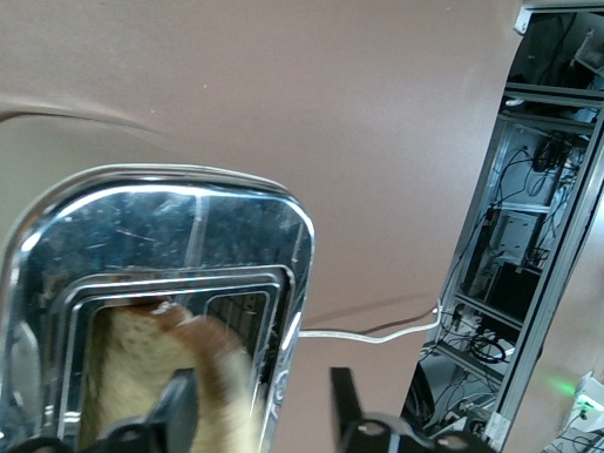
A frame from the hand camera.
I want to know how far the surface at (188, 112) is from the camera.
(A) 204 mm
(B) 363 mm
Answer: (B)
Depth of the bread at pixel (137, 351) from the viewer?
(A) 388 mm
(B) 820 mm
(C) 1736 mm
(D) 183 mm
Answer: (D)
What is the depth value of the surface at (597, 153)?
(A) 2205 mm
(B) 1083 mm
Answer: (B)
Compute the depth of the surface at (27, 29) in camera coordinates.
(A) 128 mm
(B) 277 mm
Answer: (B)
